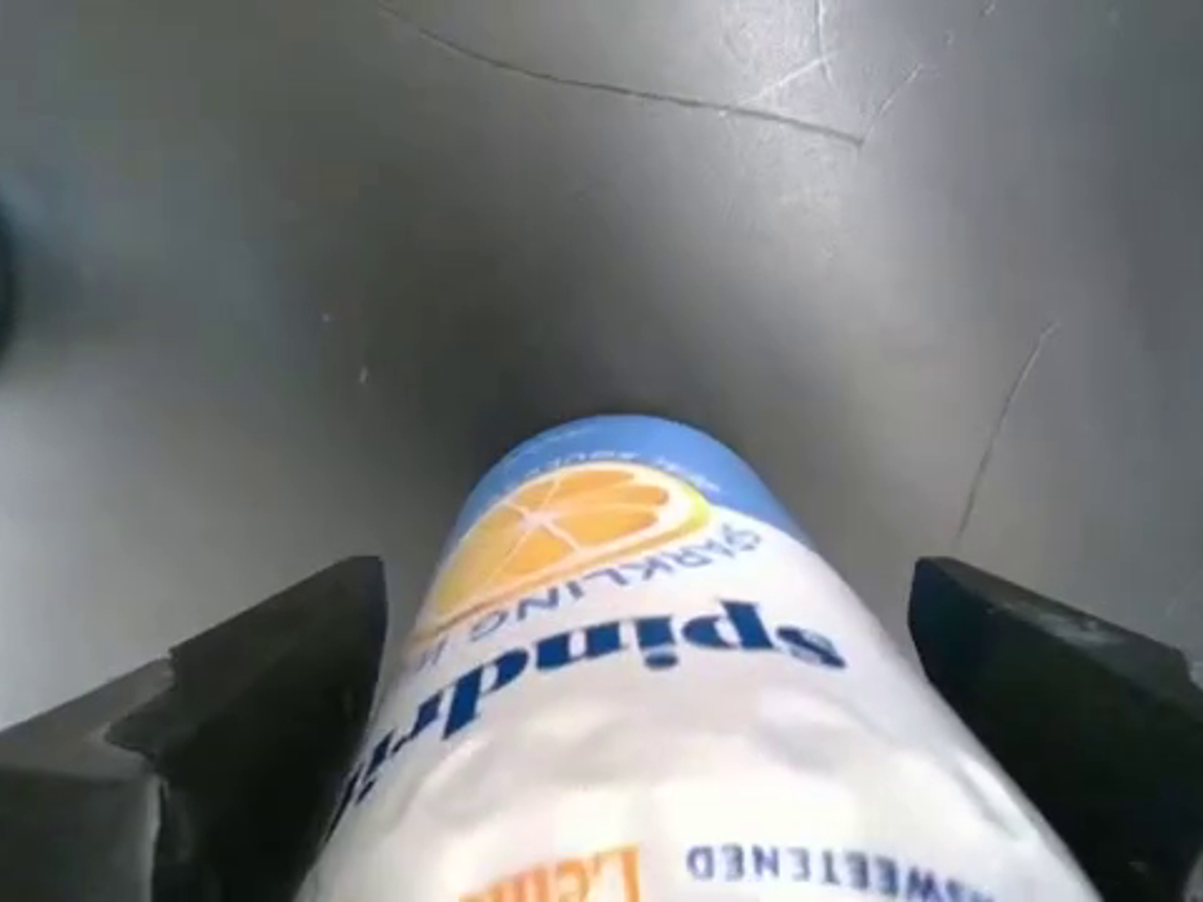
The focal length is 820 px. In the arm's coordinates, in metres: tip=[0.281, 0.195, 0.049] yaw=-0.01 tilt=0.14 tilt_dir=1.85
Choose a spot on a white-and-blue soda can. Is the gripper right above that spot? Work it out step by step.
White-and-blue soda can: pixel (610, 625)
Spot straight below the gripper: (628, 486)
Error right in the picture ≈ -0.005 m
Error up in the picture ≈ 0.011 m (measured in the arm's xy plane; from this camera angle, the point appears below the landing spot)
Picture right, in the arm's axes = (cos(yaw), sin(yaw)) = (cos(-0.01), sin(-0.01)) = (1.000, -0.010)
Picture up, in the arm's axes = (-sin(yaw), cos(yaw)) = (0.010, 1.000)
Move = error right × picture right + error up × picture up = -0.005 × (1.000, -0.010) + 0.011 × (0.010, 1.000) = (-0.005, 0.011) m
Target = tip + move = (0.281, 0.195) + (-0.005, 0.011) = (0.276, 0.206) m
Length of the move = √((-0.005)² + 0.011²) = 0.012 m
Lined up (within 0.02 m)? 0.012 < 0.02, so yes
